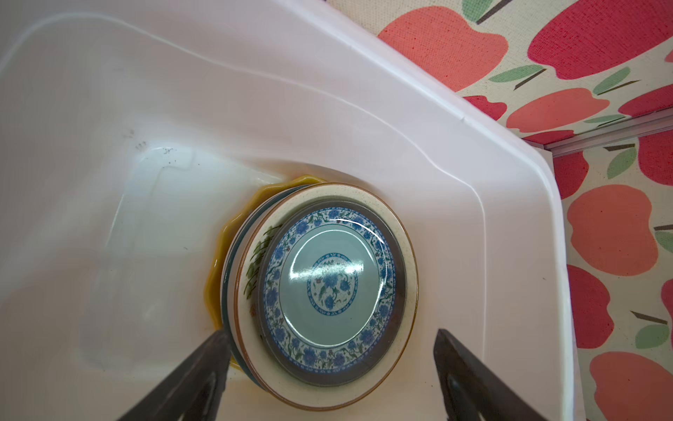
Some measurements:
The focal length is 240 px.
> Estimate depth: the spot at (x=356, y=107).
0.141 metres
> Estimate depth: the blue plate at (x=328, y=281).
0.223 metres
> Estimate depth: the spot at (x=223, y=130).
0.186 metres
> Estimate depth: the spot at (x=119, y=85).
0.138 metres
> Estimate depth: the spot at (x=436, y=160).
0.181 metres
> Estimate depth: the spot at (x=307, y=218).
0.212 metres
